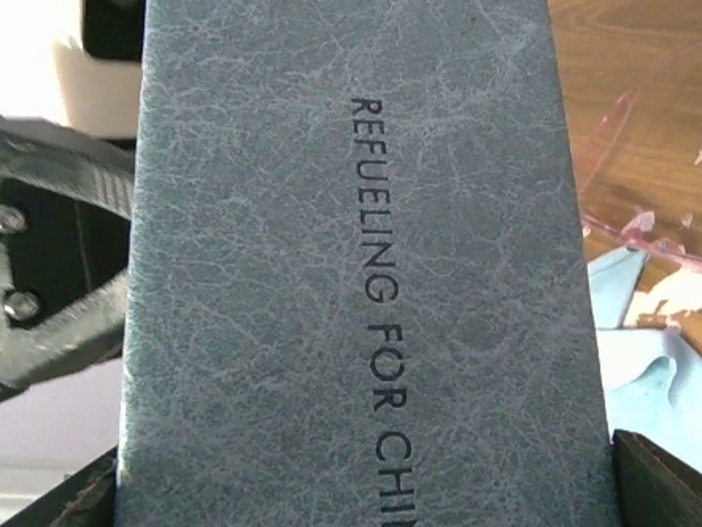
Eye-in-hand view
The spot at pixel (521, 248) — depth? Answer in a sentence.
From the viewpoint of this photo, the spot at pixel (521, 248) is 9.1 centimetres away.

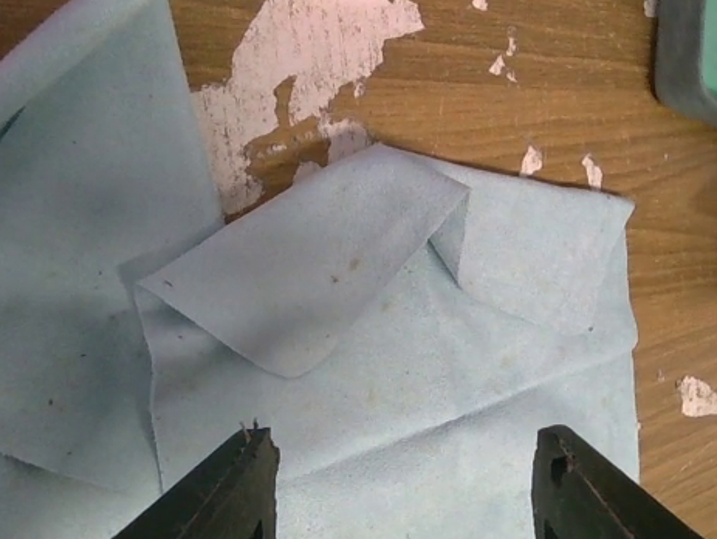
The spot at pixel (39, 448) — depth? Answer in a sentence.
From the viewpoint of this photo, the spot at pixel (39, 448) is 10.4 centimetres away.

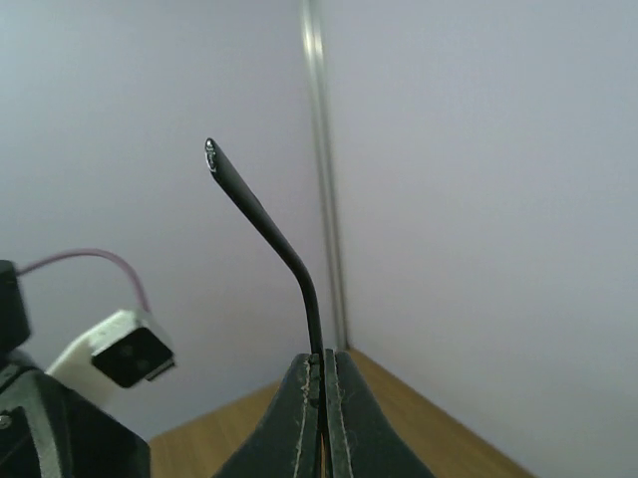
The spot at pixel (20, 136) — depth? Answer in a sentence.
From the viewpoint of this photo, the spot at pixel (20, 136) is 57.2 centimetres away.

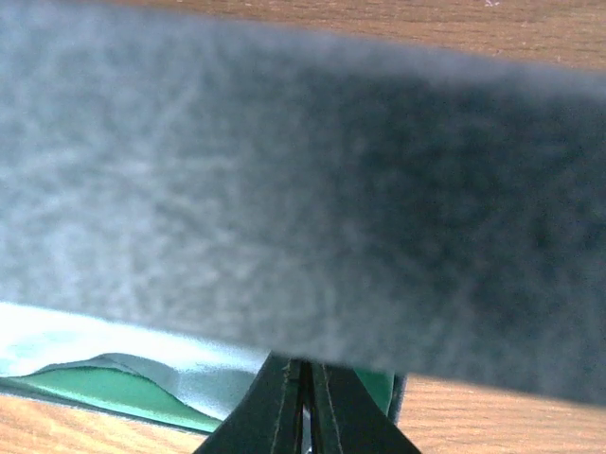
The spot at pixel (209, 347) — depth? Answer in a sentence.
From the viewpoint of this photo, the spot at pixel (209, 347) is 9.5 centimetres away.

